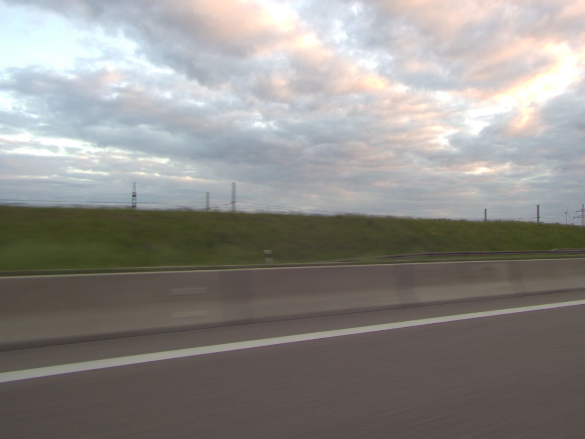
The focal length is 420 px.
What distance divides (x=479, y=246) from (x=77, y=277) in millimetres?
40839

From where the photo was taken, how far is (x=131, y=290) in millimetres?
6106

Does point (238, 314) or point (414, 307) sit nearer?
point (238, 314)

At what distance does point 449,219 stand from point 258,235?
23505 mm

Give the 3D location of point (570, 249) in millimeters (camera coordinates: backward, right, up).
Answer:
(-46020, 32268, -3373)

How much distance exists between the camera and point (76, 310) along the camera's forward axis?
5.78 metres

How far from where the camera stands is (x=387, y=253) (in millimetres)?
34102

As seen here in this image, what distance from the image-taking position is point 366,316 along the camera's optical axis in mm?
7502

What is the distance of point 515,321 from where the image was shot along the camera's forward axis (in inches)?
280

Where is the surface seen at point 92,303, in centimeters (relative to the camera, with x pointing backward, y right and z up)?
(-585, -267, -109)

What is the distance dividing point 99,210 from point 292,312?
1031 inches

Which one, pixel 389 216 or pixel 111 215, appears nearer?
pixel 111 215

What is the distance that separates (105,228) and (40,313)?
24.0 metres

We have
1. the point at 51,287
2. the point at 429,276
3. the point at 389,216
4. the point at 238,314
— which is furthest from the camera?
the point at 389,216

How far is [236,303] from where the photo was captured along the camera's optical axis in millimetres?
6743

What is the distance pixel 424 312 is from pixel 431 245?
3174 cm

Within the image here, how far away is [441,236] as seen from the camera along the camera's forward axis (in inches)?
1593

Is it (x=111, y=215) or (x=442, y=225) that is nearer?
(x=111, y=215)

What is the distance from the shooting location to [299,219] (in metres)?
35.9

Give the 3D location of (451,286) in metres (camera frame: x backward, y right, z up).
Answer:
(-8.81, 3.46, -1.40)

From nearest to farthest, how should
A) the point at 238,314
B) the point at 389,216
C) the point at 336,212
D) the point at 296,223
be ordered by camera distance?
1. the point at 238,314
2. the point at 296,223
3. the point at 336,212
4. the point at 389,216

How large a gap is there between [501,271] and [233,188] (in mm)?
44566

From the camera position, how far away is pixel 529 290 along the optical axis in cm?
982
